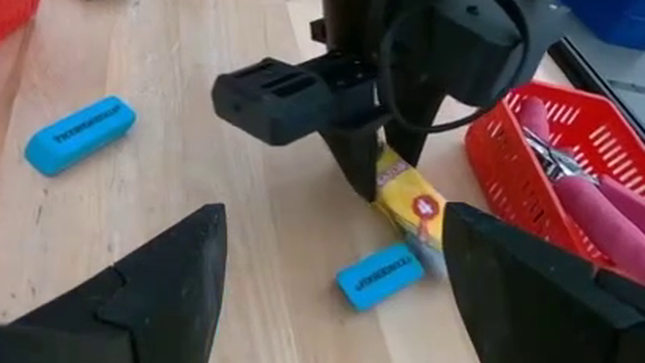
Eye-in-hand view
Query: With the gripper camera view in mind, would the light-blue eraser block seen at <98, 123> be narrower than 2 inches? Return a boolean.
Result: True
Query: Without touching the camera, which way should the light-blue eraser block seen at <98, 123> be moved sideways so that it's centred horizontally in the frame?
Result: Right.
